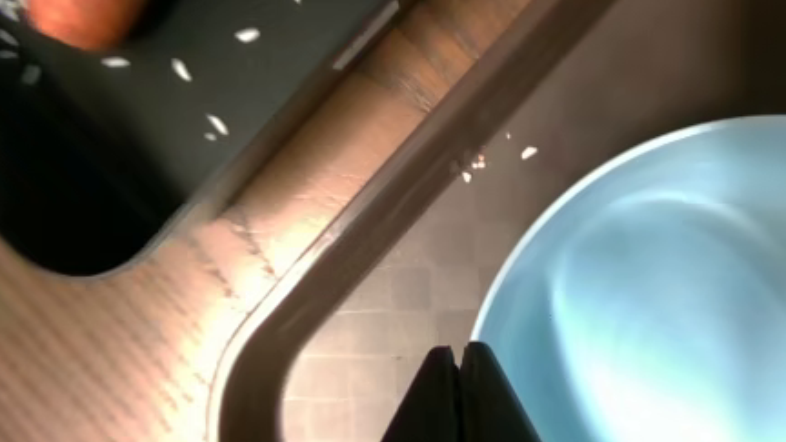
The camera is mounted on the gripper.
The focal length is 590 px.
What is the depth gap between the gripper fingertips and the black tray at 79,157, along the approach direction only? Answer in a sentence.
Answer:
Along the tool axis, the black tray at 79,157 sits beyond the tool tip by 9 centimetres.
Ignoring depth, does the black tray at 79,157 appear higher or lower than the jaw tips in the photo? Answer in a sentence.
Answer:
In the photo, the black tray at 79,157 appears higher than the jaw tips.
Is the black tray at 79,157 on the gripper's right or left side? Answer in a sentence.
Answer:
To bring the tool in line with the black tray at 79,157, nudge it left.
